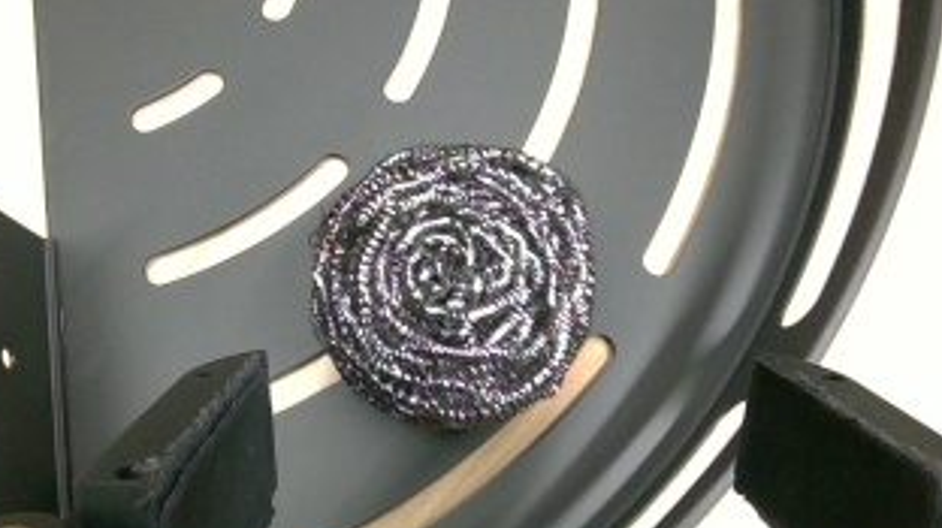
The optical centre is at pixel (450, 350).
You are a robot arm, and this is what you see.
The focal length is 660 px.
x, y, z in cm of the round steel-wool scourer relative to the camera (x right, y down, z forward)?
[0.1, -1.2, 12.1]
